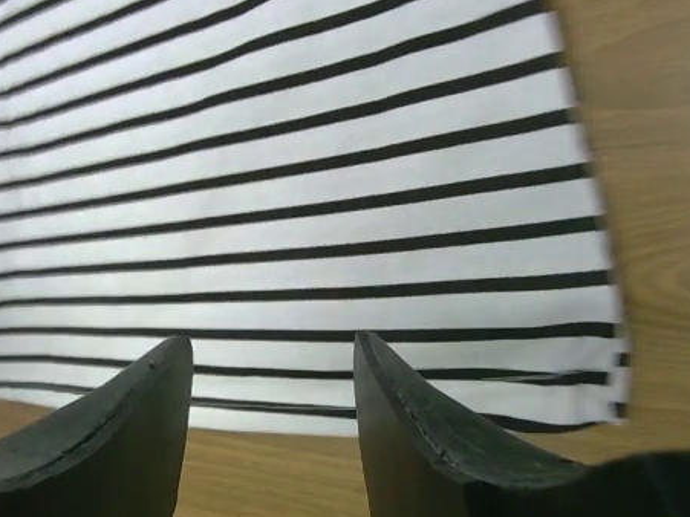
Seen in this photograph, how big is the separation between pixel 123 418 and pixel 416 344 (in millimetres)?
175

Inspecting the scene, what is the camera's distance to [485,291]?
0.235m

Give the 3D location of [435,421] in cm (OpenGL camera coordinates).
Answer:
(1.3, -2.4, -9.0)

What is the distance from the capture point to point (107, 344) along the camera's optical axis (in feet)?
1.144

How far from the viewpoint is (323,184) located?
0.262 m

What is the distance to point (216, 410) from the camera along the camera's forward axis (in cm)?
31.2

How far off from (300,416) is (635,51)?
200 mm

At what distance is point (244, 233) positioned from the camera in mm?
286

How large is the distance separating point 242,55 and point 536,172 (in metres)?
0.140

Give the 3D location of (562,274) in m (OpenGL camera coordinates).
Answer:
(0.076, -0.006, -0.221)

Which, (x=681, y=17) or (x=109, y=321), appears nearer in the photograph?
(x=681, y=17)

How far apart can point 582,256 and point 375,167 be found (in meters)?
0.085

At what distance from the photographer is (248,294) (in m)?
0.291

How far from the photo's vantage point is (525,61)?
0.216m

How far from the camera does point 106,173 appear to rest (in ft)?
1.077

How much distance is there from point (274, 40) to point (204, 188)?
79 mm

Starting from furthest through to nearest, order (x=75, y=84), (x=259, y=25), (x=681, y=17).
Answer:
(x=75, y=84) → (x=259, y=25) → (x=681, y=17)

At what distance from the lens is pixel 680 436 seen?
0.210m

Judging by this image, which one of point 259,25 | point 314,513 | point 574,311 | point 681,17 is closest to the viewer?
point 681,17

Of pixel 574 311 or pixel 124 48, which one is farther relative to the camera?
pixel 124 48

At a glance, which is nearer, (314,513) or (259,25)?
(259,25)

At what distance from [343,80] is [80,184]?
0.591 feet

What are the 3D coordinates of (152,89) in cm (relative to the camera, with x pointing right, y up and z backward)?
(-9.8, 8.6, -30.2)
